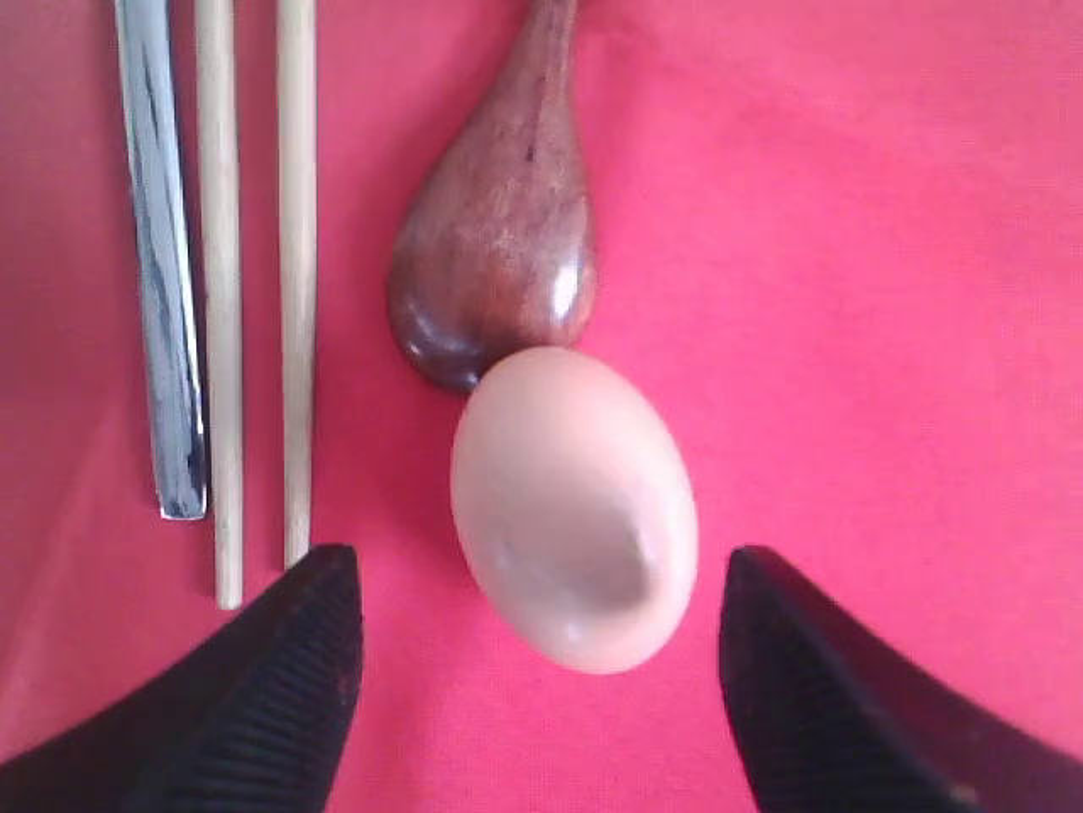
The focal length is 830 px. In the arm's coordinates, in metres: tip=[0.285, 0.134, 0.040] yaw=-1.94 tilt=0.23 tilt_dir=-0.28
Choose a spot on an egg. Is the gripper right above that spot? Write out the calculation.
Egg: pixel (574, 505)
Going straight down, the gripper lands at: (547, 572)
Error right in the picture ≈ 0.005 m
Error up in the picture ≈ 0.010 m
Picture right, in the arm's axes = (cos(yaw), sin(yaw)) = (cos(-1.94), sin(-1.94)) = (-0.361, -0.933)
Picture up, in the arm's axes = (-sin(yaw), cos(yaw)) = (0.933, -0.361)
Move = error right × picture right + error up × picture up = 0.005 × (-0.361, -0.933) + 0.010 × (0.933, -0.361) = (0.008, -0.008) m
Target = tip + move = (0.285, 0.134) + (0.008, -0.008) = (0.293, 0.126) m
Length of the move = √(0.008² + (-0.008)²) = 0.011 m
Lined up (within 0.02 m)? 0.011 < 0.02, so yes
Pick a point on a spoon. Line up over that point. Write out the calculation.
Spoon: pixel (494, 254)
Going straight down, the gripper lands at: (547, 572)
Error right in the picture ≈ -0.011 m
Error up in the picture ≈ 0.050 m
Picture right, in the arm's axes = (cos(yaw), sin(yaw)) = (cos(-1.94), sin(-1.94)) = (-0.361, -0.933)
Picture up, in the arm's axes = (-sin(yaw), cos(yaw)) = (0.933, -0.361)
Move = error right × picture right + error up × picture up = -0.011 × (-0.361, -0.933) + 0.050 × (0.933, -0.361) = (0.051, -0.008) m
Target = tip + move = (0.285, 0.134) + (0.051, -0.008) = (0.336, 0.126) m
Length of the move = √(0.051² + (-0.008)²) = 0.052 m
Lined up already (within 0.02 m)? 0.052 ≥ 0.02, so no
